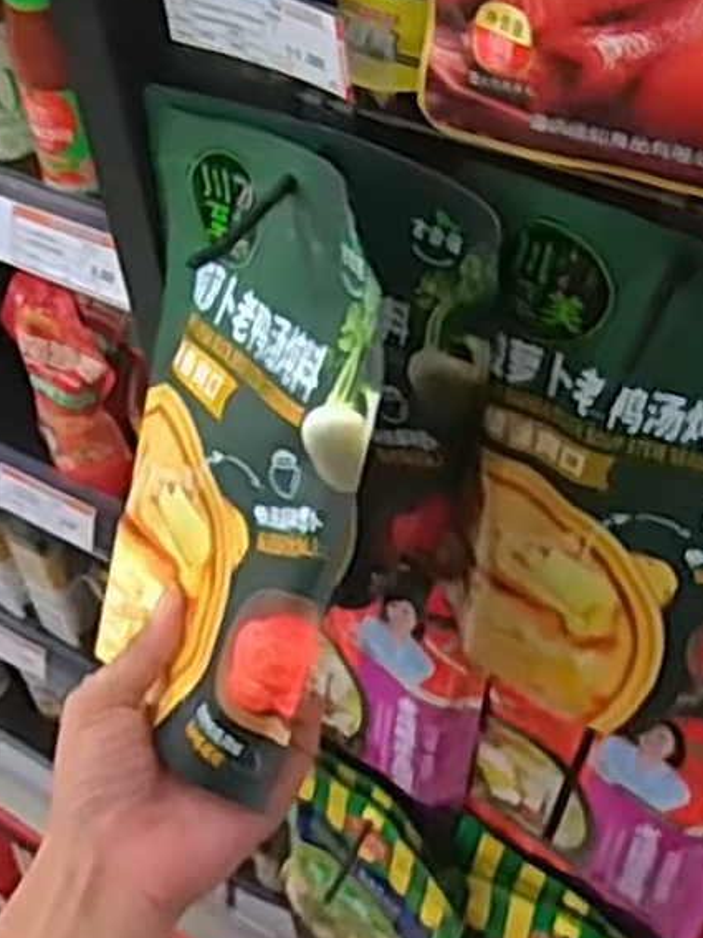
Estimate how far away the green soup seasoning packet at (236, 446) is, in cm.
50.5
